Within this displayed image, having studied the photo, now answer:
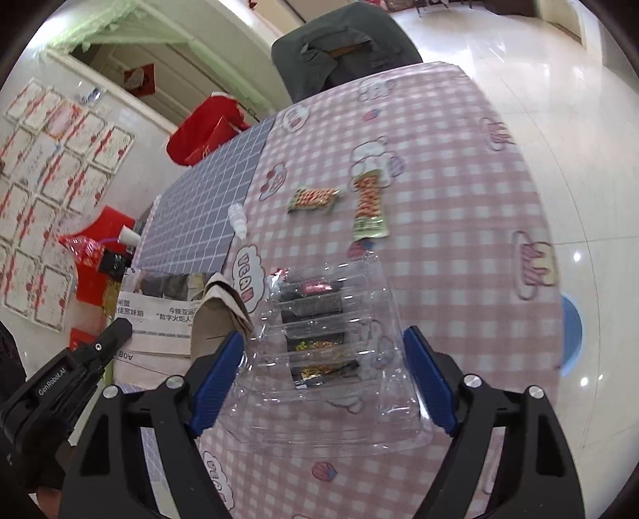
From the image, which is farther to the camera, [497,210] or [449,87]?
[449,87]

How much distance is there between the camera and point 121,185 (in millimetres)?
907

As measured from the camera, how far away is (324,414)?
186mm

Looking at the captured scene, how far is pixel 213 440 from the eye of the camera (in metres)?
0.243

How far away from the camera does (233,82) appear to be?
5.228ft

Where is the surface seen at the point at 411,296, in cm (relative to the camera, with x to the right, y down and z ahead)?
(7.1, 2.3, 18.6)

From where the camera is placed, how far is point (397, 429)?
0.493 feet

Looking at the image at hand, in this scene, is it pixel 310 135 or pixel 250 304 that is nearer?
pixel 250 304

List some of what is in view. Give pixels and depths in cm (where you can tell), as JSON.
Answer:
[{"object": "pink checked tablecloth", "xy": [459, 208], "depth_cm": 18.4}, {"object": "small white crumpled scrap", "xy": [239, 220], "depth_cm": 32.8}, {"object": "clear plastic tray", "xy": [332, 339]}, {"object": "grey grid mat", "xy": [204, 224], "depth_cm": 43.1}]

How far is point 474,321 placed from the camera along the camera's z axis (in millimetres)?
151

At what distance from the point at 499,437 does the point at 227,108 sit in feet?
3.638

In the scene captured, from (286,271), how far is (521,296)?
228 millimetres

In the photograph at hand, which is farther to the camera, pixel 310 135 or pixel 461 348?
pixel 310 135

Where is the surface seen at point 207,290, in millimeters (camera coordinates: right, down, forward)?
(-94, 19, 188)

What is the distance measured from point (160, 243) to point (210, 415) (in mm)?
648

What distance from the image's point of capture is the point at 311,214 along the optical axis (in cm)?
27.8

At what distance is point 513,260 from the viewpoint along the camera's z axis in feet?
0.480

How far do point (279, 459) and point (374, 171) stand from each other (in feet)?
1.019
